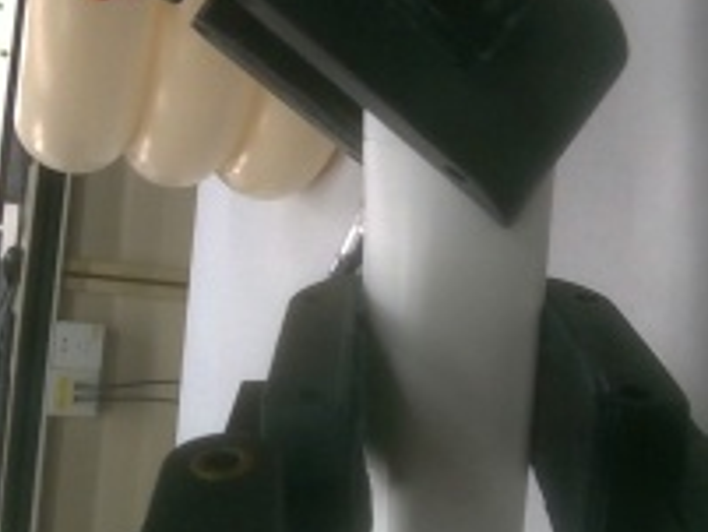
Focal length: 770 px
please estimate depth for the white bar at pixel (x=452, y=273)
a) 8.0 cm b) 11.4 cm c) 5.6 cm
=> a
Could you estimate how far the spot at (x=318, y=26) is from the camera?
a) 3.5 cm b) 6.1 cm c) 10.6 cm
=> b
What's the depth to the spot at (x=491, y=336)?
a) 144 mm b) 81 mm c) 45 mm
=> b
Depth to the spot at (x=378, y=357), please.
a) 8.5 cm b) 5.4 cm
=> a
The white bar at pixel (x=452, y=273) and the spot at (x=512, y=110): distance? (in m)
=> 0.022 m
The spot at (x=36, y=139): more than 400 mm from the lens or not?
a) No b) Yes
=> a
